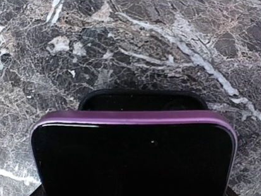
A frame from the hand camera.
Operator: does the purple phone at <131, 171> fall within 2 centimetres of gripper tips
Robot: No
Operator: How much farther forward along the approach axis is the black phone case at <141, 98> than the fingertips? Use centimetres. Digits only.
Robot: 5.1
